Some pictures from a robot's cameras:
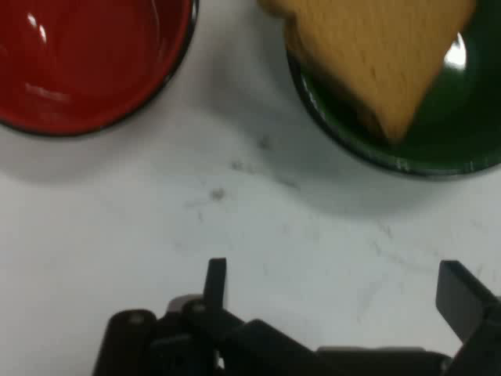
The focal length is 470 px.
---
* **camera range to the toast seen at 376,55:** 24.5 cm
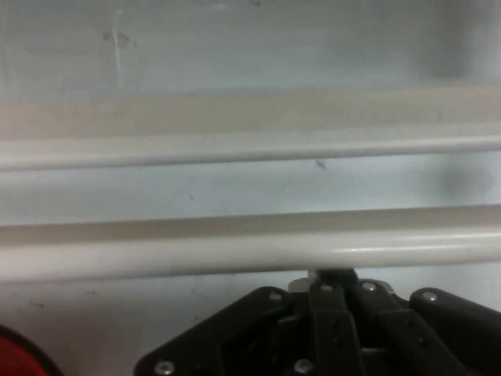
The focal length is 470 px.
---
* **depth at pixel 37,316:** 26.4 cm
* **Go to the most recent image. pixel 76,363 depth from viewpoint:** 26.7 cm
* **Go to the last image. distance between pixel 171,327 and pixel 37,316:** 7.4 cm
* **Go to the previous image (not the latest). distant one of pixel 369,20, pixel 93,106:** pixel 93,106
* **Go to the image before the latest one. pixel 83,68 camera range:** 31.8 cm
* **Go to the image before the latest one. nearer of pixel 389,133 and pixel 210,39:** pixel 389,133
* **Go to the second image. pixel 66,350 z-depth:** 26.6 cm
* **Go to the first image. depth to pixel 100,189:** 32.2 cm
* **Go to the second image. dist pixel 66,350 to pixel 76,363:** 0.9 cm
